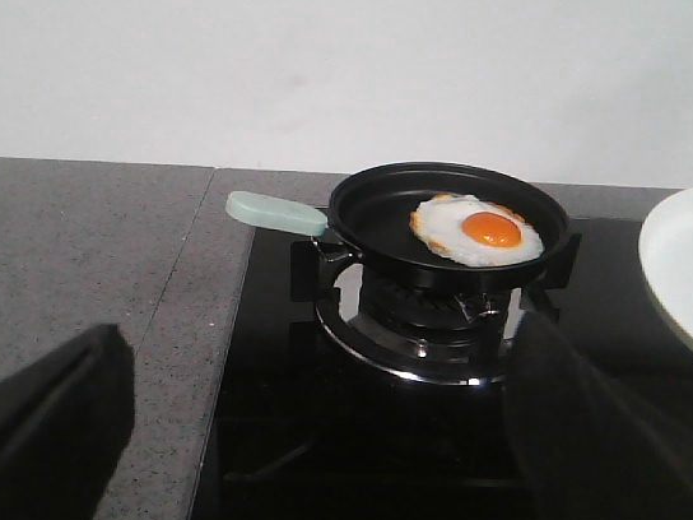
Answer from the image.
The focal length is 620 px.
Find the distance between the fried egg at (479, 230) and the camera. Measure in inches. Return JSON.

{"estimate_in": 17.1}

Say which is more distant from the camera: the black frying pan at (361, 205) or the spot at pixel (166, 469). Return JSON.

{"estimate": "black frying pan at (361, 205)"}

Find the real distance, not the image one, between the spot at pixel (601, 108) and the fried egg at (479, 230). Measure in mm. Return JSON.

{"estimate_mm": 346}

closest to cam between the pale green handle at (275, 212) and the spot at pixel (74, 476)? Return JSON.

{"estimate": "spot at pixel (74, 476)"}

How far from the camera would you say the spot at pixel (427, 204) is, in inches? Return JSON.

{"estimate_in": 18.7}

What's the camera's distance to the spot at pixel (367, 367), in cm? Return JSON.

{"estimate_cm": 41.7}

